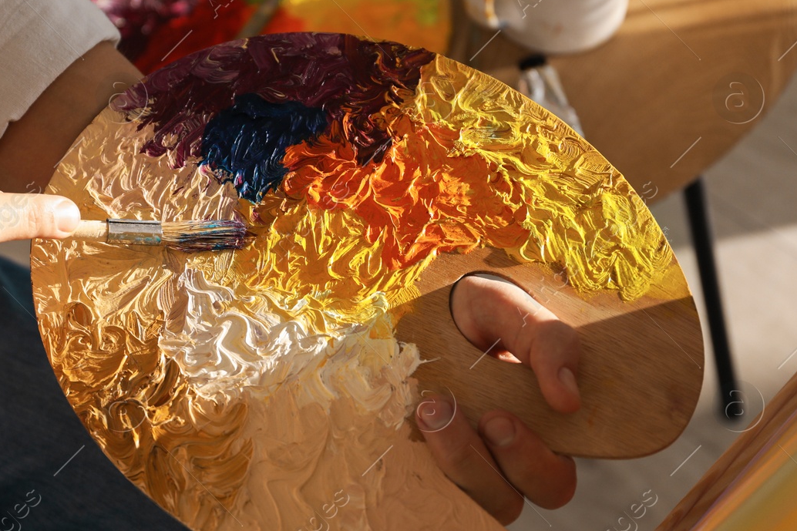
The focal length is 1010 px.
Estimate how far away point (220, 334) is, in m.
0.495
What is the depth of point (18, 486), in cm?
64.1
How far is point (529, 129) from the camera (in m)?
0.526
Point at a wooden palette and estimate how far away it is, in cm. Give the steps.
Location: (348, 305)
Edge pixels: (32, 260), (698, 354)
Size in pixels = √((698 - 32)² + (354 - 260)²) = 673 px
Physical size ≈ 33.0 cm
Distance = focal length · physical size / size in pixels = 1010 · 33.0 / 673 = 49.5 cm
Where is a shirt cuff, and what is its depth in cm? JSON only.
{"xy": [0, 68], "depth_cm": 55.5}
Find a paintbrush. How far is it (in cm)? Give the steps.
Location: (168, 233)
Edge pixels: (74, 231), (254, 236)
Size in pixels = √((254 - 74)² + (236 - 231)²) = 180 px
Physical size ≈ 9.1 cm
Distance = focal length · physical size / size in pixels = 1010 · 9.1 / 180 = 51.1 cm
